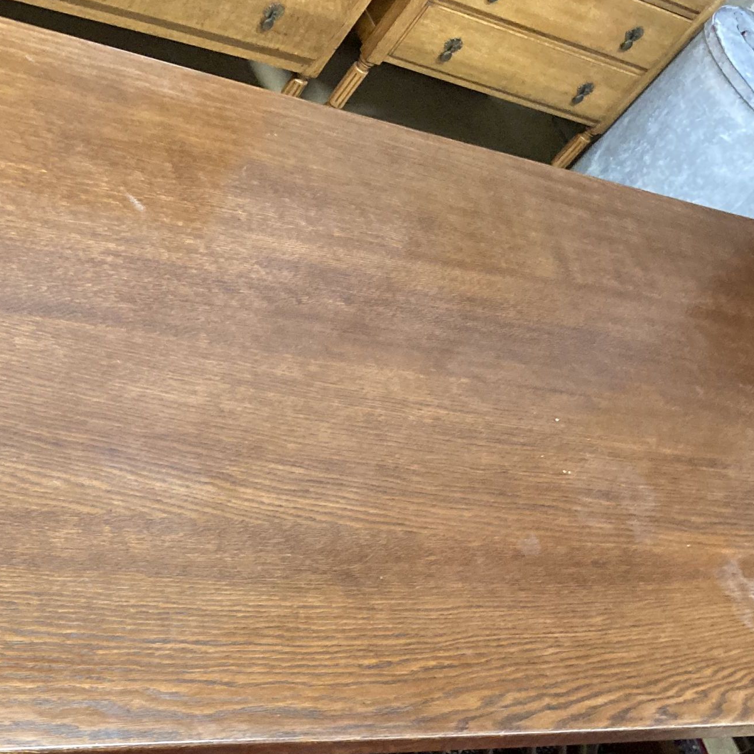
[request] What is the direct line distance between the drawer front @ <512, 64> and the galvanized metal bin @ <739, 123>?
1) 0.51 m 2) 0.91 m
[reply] 1) 0.51 m
